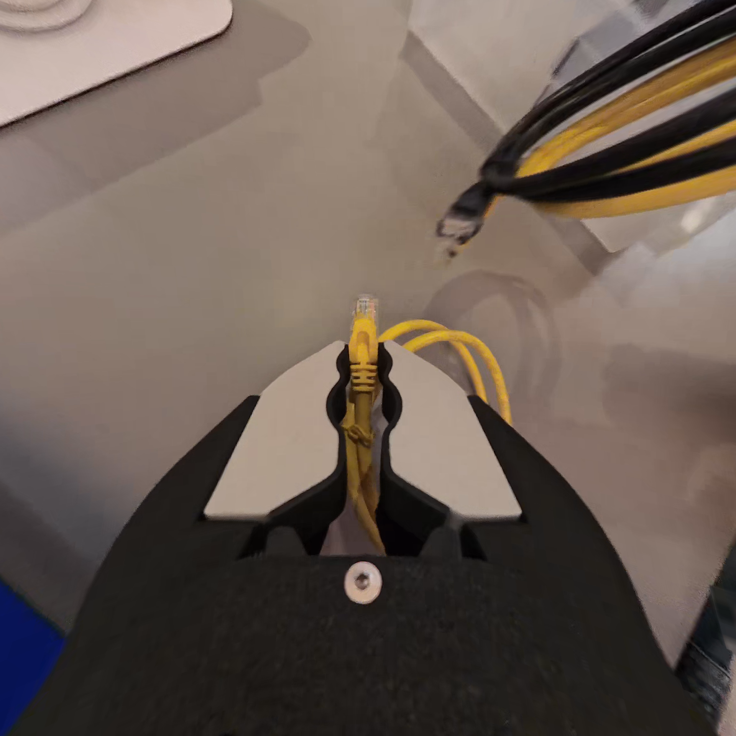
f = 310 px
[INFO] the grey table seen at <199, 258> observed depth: 200mm
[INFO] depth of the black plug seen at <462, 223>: 118mm
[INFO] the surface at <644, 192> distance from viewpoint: 88mm
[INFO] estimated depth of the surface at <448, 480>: 69mm
